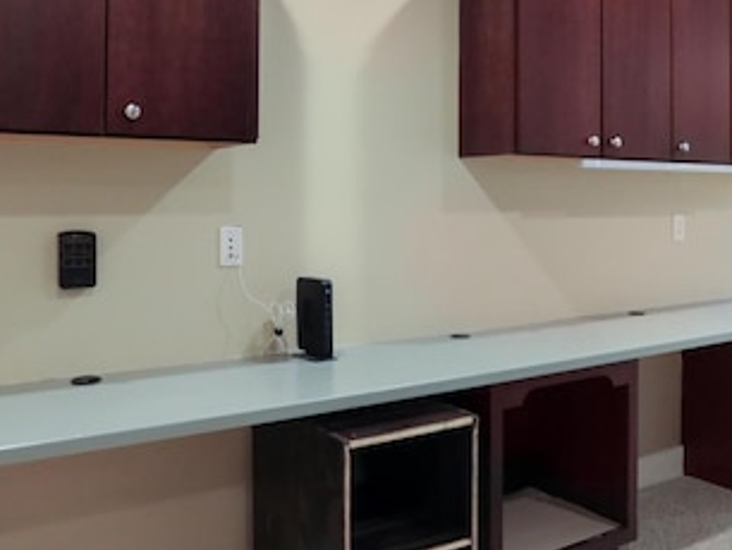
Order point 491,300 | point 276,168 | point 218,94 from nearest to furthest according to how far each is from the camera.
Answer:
1. point 218,94
2. point 276,168
3. point 491,300

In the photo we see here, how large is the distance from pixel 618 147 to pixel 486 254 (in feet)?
2.15

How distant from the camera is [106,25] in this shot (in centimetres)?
209

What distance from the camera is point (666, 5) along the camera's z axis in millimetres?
3032

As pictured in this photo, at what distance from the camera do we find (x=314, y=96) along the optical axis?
106 inches

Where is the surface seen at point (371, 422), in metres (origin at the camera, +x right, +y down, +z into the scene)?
(0.03, 0.39, 2.23)

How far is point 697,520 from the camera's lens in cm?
325

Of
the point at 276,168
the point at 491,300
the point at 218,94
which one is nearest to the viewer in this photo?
the point at 218,94

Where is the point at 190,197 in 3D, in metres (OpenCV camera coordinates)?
(-0.52, -0.24, 2.54)

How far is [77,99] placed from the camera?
2076 mm

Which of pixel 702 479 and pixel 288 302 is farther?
pixel 702 479

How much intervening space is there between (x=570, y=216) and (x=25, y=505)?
2.16m

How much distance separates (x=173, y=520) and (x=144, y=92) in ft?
4.25

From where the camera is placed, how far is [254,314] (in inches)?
105

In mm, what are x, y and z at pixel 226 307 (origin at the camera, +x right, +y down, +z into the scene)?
(-420, 91, 2624)

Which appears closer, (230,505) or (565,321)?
(230,505)

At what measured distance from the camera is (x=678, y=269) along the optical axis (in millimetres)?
3721

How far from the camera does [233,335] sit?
264cm

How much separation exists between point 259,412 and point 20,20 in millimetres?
1089

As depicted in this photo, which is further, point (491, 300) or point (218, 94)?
point (491, 300)

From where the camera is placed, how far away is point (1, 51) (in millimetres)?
1989

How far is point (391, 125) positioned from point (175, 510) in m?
1.40

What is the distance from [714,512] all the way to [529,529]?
0.98 meters
